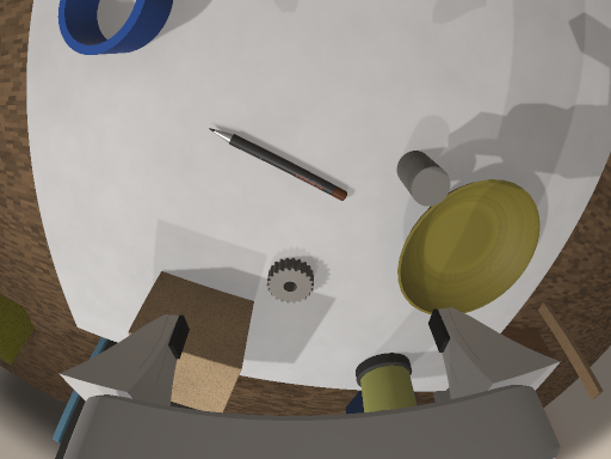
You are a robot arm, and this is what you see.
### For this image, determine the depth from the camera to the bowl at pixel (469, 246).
30.6 centimetres

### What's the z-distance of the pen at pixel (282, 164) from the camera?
25.4 centimetres

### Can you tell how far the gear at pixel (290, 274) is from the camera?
30.6 centimetres

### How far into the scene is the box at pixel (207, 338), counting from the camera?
28.2 centimetres

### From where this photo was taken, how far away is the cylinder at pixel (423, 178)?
22.2 centimetres

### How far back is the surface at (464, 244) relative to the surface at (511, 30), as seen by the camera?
11.8 centimetres

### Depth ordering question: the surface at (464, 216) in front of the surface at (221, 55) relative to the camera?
no

